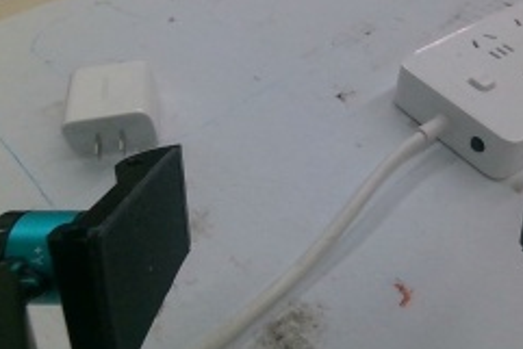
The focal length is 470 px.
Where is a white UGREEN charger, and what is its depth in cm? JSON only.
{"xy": [111, 100], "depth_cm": 25.4}
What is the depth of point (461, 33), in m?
0.297
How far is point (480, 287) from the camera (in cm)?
21.3
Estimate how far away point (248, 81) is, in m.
0.310
